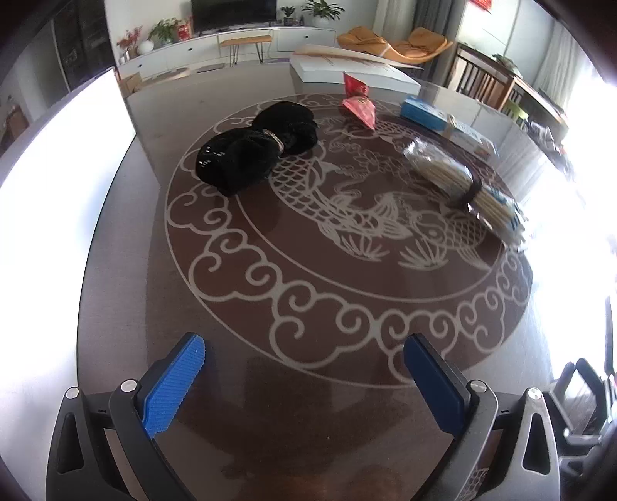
How far does the camera sit from the red packet? Measure in meters. Answer in JSON. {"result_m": 0.201}
What is the distance between the camera and point column 327, row 261? Measure in meters. Answer in JSON. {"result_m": 0.141}
Find the blue-and-white box. Give the pixel, then the depth in meters. Answer in JSON. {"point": [444, 121], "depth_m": 0.213}
Please determine how far apart point column 312, row 259 and point column 118, row 358 are. Measure in meters. Answer in JSON. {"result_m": 0.136}
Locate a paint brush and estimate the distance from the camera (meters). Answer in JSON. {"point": null, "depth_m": null}
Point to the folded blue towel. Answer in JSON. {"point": null}
